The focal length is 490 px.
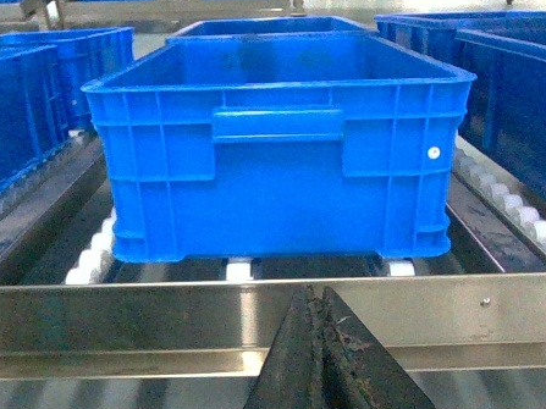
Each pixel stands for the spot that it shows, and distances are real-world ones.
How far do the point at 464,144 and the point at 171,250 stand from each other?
570 millimetres

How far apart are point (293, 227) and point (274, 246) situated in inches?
0.98

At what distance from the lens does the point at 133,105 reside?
0.387m

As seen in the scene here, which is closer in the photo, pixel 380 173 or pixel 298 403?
pixel 298 403

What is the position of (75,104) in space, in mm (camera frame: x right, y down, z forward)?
(-343, -174, 838)

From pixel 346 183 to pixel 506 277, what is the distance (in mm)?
148

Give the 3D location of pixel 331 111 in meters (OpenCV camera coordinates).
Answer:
(0.046, -0.072, 0.382)

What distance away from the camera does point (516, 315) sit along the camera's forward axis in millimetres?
409

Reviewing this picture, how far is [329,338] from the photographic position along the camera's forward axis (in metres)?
0.081

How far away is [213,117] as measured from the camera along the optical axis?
378 mm

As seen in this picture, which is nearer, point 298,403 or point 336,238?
point 298,403

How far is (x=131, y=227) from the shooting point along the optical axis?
43.6 cm

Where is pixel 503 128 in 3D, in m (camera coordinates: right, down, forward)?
(0.315, -0.103, 0.670)

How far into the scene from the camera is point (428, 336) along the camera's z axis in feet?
1.352

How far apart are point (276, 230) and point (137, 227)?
12.5cm

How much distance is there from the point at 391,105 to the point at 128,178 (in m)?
0.226

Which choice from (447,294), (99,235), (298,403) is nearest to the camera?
(298,403)

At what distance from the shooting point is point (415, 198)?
0.434 m

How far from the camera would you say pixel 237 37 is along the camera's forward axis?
2.544 feet

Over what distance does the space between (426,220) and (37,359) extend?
359 mm

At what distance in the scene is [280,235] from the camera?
0.441 meters

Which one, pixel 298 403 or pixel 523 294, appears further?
pixel 523 294

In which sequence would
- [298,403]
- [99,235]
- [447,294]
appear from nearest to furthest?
[298,403]
[447,294]
[99,235]
